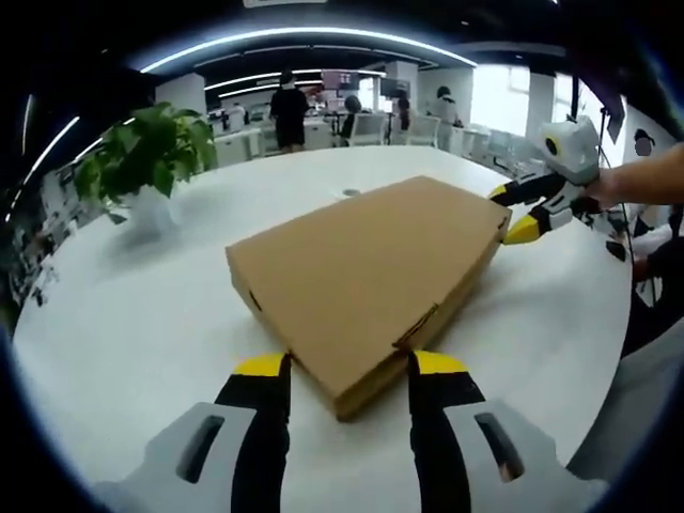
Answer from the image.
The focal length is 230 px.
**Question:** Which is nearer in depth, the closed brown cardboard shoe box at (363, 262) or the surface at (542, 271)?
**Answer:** The closed brown cardboard shoe box at (363, 262)

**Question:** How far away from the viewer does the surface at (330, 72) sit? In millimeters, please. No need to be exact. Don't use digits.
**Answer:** Two thousand four hundred fifty-three millimetres

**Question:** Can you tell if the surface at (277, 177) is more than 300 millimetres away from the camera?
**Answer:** Yes

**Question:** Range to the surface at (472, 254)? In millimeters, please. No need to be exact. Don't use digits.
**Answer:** One hundred sixty-four millimetres

